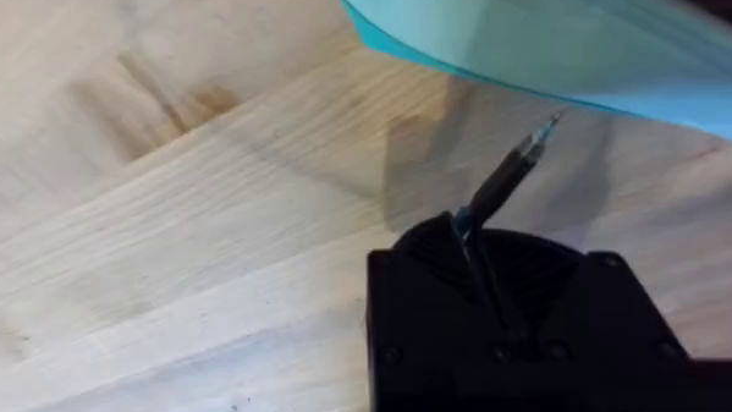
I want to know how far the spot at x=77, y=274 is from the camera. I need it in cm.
approximately 28.2 cm

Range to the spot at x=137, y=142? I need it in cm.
approximately 23.1 cm

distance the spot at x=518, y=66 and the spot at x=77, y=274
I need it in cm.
approximately 28.5 cm

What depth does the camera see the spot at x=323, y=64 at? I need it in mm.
approximately 202 mm

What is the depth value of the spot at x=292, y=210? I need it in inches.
approximately 9.6 in

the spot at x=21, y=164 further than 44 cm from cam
no

